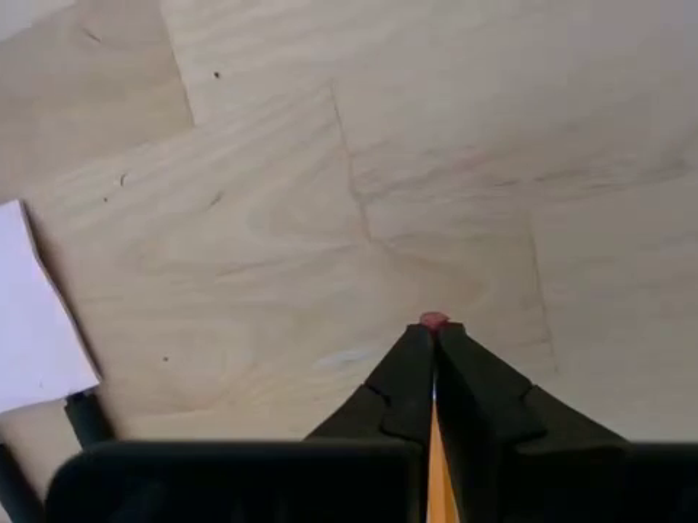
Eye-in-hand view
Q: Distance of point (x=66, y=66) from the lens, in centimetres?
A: approximately 15.8 cm
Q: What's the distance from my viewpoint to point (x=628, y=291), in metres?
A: approximately 0.112 m
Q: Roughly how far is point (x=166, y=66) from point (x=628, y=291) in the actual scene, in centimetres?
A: approximately 14.5 cm
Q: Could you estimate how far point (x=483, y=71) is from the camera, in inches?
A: approximately 4.4 in
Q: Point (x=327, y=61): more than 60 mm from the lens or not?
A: yep
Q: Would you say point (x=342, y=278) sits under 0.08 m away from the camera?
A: nope
